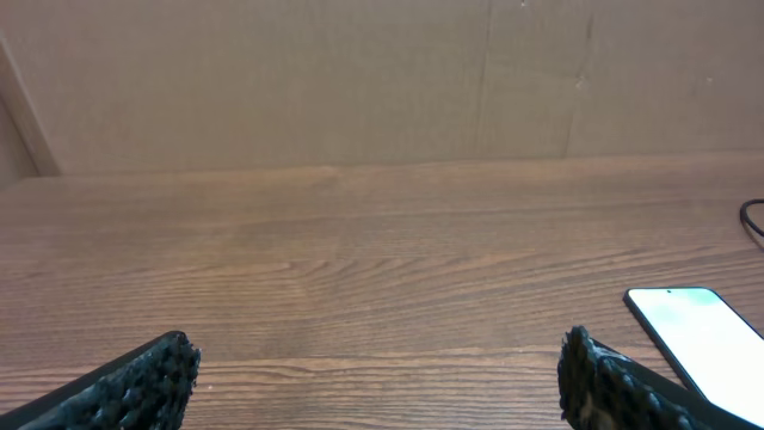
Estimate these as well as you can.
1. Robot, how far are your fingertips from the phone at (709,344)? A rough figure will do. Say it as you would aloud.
Thirty-two centimetres
